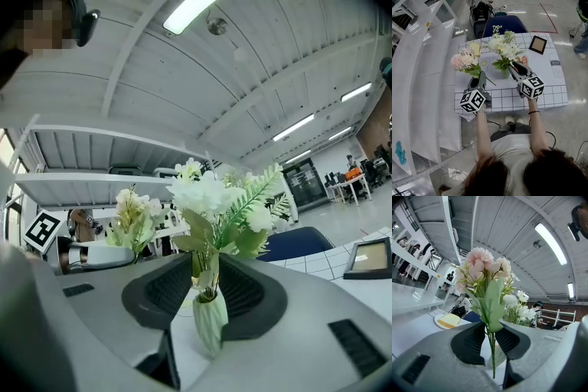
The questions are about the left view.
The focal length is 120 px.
the surface at (x=128, y=163) depth: 38.7in.
the surface at (x=171, y=149) depth estimate: 48.1in.
camera-to-surface at (x=240, y=117) distance: 84.9in.
viewer distance to the surface at (x=275, y=250): 18.2in.
farthest of the surface at (x=108, y=165) and the surface at (x=259, y=165): The surface at (x=259, y=165).
the surface at (x=276, y=249) z distance from camera: 18.2in.
estimated 3D distance, the surface at (x=240, y=117) to the surface at (x=108, y=165): 103.0in.
